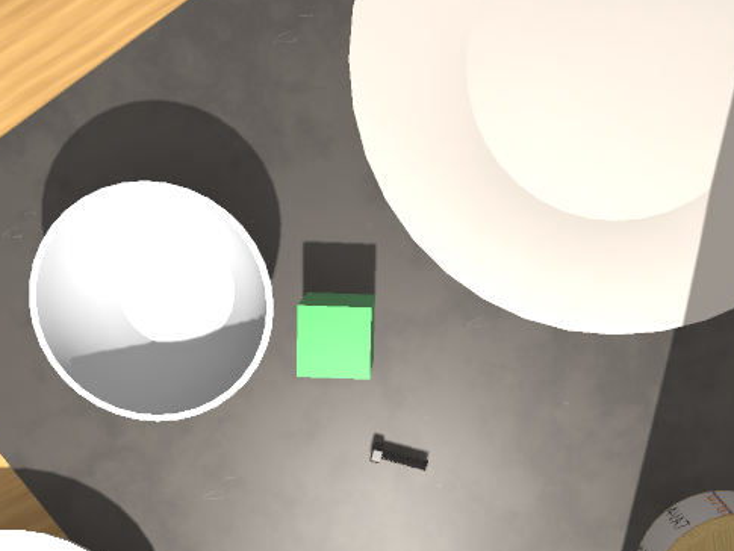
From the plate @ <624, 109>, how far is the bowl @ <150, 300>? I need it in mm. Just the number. 241
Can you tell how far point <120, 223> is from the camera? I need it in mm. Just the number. 373
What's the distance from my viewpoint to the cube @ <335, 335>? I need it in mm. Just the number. 356
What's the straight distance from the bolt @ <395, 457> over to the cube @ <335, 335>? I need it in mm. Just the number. 78
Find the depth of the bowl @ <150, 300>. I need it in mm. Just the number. 389
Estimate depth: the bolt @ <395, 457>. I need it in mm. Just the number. 392
